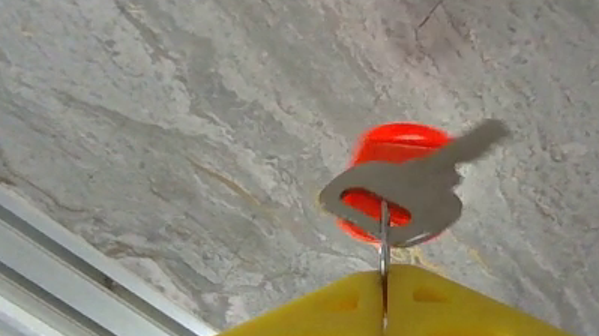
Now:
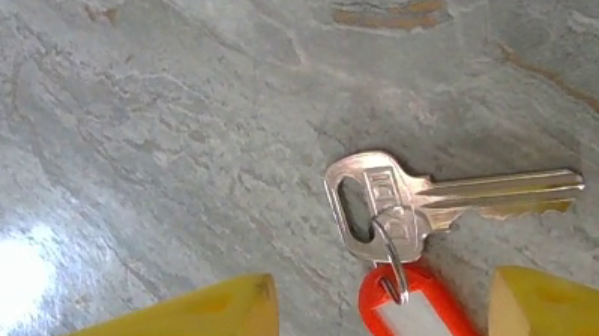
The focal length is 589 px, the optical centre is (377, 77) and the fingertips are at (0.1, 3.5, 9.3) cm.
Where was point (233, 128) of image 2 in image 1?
out of view
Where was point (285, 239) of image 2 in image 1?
[353, 32]
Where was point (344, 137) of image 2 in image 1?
out of view
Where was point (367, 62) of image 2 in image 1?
out of view
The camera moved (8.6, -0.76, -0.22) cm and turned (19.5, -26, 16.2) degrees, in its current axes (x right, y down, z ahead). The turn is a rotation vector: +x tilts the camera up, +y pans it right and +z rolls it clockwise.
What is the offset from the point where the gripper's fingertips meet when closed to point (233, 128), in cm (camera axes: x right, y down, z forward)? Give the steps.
Match in image 1: out of view, so can't triangulate
Estimated depth ≈ 13.7 cm
Right of the camera = (x - centre x) * depth / focal length = (233 - 377) * 13.7 / 589 = -3.3 cm
Down from the camera = (y - centre y) * depth / focal length = (128 - 77) * 13.7 / 589 = 1.2 cm
From the fingertips = (right, down, depth) - fingertips = (-3.3, 1.2, 13.7) - (0.1, 3.5, 9.3) = (-3.4, -2.3, 4.4) cm
Between the fingers? no
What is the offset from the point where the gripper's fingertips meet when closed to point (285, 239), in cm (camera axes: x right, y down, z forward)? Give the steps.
Match in image 1: (353, 32)
Lens distortion: small
Without the rotation = (353, 32) rotated by (-19.5, 26, -16.2) degrees = (656, 210)
Shift in x = 656 - 285 = 371 px
Pixels from centre = 656 - 377 = 279 px
Depth = (focal length * move right - pixels from centre * move ahead) / shift = (589 * 8.6 - 279 * (-0.22)) / 371 = (5065.4 - (-61.38)) / 371 = 5126.78 / 371 = 13.8 cm
Right of the camera = (x - centre x) * depth / focal length = (285 - 377) * 13.8 / 589 = -2.2 cm
Down from the camera = (y - centre y) * depth / focal length = (239 - 77) * 13.8 / 589 = 3.8 cm
From the fingertips = (right, down, depth) - fingertips = (-2.2, 3.8, 13.8) - (0.1, 3.5, 9.3) = (-2.3, 0.3, 4.5) cm
Between the fingers? no
